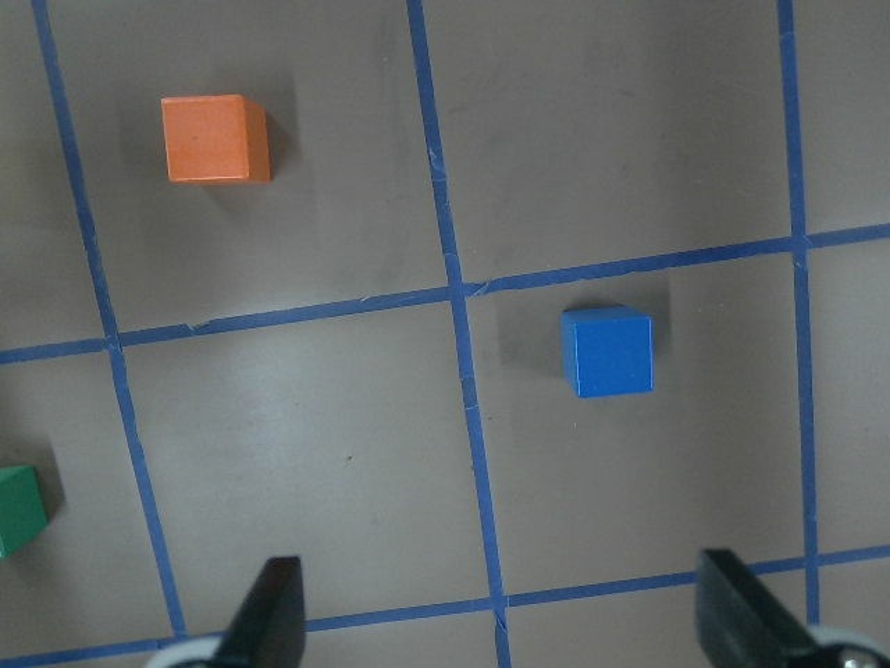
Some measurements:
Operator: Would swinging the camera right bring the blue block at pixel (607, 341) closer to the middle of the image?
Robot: Yes.
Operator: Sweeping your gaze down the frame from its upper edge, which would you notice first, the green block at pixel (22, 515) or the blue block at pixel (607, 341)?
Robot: The blue block.
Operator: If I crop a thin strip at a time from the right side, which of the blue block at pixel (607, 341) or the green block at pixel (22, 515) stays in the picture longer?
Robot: The green block.
